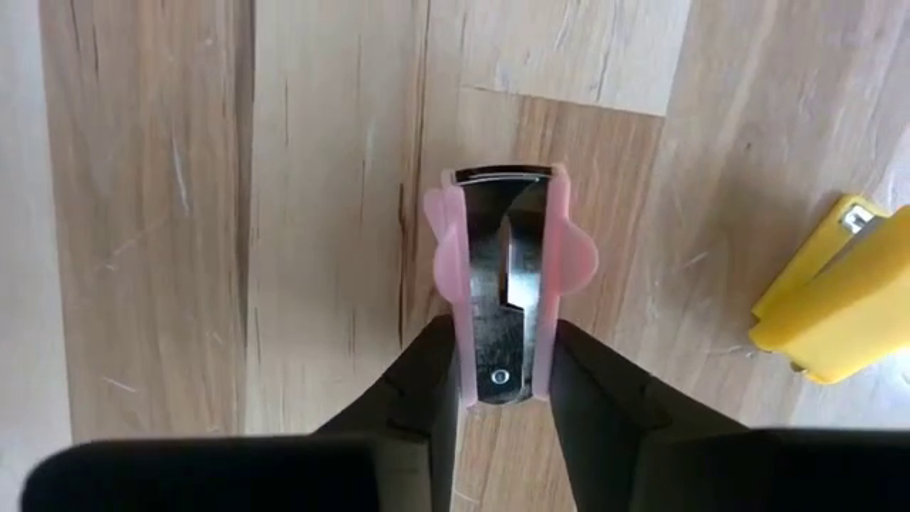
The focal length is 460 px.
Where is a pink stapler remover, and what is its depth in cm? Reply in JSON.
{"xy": [506, 290], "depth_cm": 9.0}
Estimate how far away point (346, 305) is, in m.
0.098
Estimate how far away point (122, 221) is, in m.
0.092
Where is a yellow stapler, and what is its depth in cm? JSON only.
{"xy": [839, 290], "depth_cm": 8.3}
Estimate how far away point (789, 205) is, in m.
0.095
